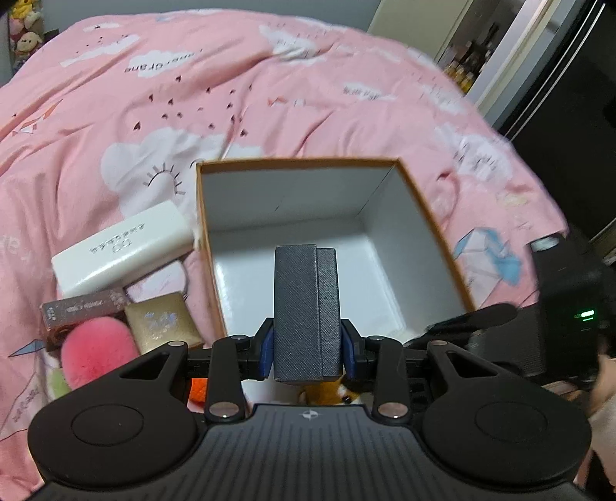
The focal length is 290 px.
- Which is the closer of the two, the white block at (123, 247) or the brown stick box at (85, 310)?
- Looks like the brown stick box.
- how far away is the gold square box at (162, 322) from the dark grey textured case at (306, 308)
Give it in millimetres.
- About 155 millimetres.
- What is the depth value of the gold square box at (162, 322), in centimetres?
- The camera is 22 centimetres from the gold square box at (162, 322).
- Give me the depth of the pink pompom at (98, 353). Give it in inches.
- About 6 inches.
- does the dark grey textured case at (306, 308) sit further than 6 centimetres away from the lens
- Yes.
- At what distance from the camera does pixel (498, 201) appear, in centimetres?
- Looks like 33 centimetres.
